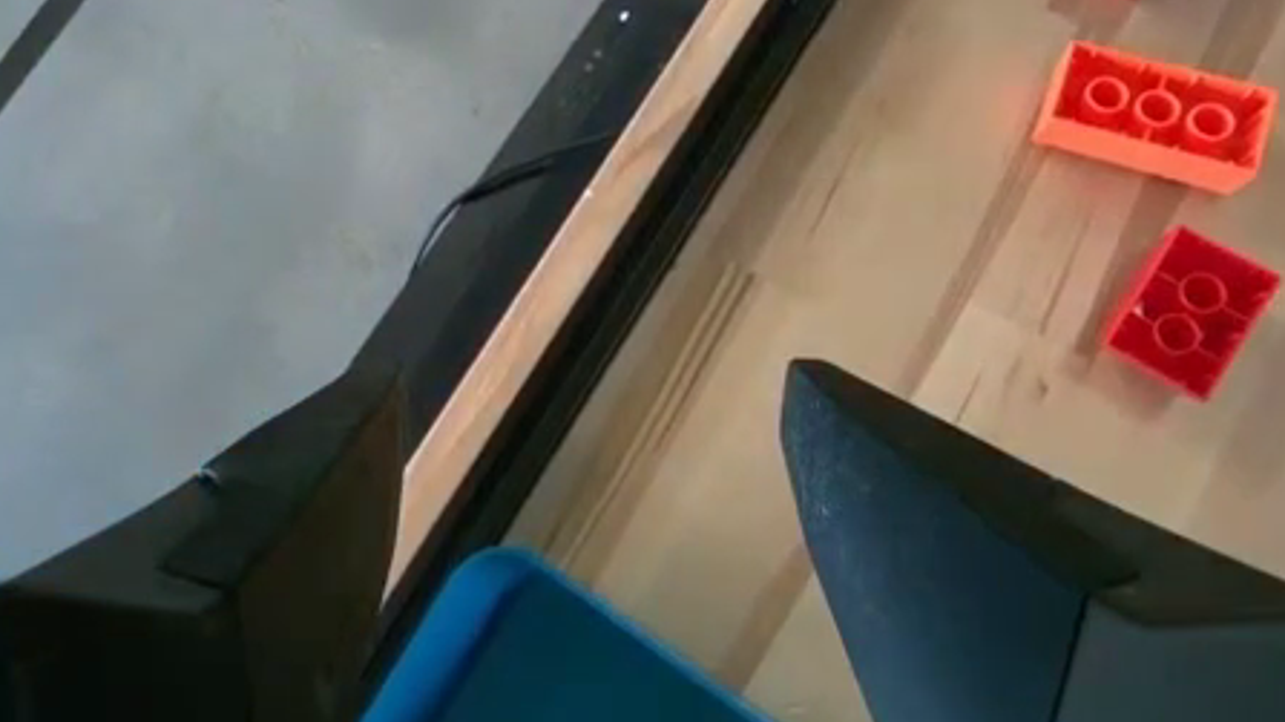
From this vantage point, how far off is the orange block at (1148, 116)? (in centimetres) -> Around 32.0 centimetres.
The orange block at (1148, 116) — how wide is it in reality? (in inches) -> Around 1.5 inches.
